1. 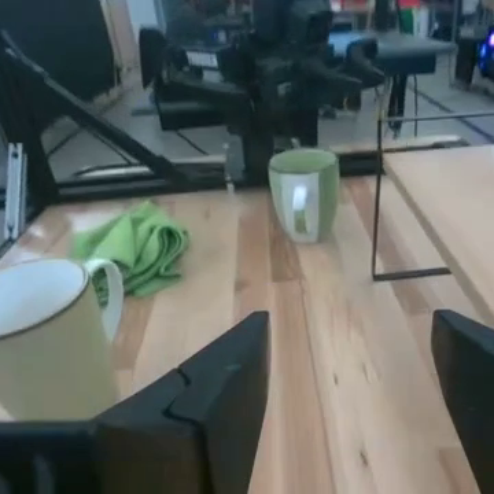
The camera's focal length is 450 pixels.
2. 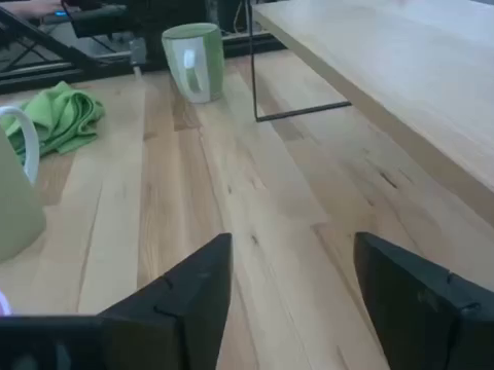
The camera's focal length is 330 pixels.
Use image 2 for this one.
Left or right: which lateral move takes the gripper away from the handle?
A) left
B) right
B) right
